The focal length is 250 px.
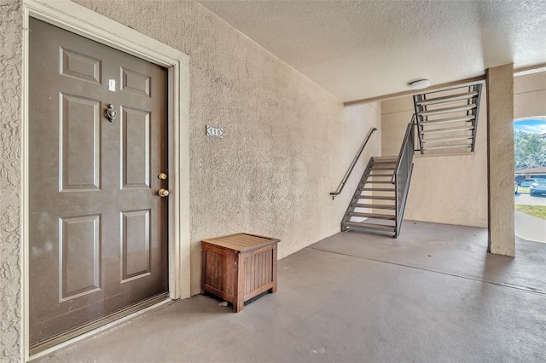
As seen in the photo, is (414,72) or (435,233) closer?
(414,72)

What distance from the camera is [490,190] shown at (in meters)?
3.42

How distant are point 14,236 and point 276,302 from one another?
1728 mm

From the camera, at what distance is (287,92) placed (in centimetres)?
330

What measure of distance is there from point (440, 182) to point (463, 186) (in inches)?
16.7

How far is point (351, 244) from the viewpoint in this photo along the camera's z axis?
392 centimetres

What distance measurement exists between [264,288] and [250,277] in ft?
0.74

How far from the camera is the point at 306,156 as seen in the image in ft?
12.2

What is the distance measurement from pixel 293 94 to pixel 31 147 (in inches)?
110

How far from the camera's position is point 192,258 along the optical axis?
2.13m

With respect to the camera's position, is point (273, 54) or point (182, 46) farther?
point (273, 54)

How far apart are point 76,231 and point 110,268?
354mm

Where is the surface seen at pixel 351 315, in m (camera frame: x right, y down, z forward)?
(0.59, 1.01, 1.85)

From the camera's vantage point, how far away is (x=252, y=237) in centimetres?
240

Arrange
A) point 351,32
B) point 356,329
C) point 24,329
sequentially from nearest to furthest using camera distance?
point 24,329, point 356,329, point 351,32

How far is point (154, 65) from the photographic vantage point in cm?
201

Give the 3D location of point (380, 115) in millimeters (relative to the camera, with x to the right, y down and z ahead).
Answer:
(2930, -1795, 6691)

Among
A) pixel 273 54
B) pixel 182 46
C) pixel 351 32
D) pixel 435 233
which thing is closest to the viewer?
pixel 182 46

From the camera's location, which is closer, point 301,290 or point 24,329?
point 24,329

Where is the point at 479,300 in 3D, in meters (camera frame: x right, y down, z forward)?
(1.74, 1.00, 2.08)

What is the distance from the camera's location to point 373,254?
3367mm

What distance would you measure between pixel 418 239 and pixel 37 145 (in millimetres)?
4814

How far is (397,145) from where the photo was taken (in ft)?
21.3
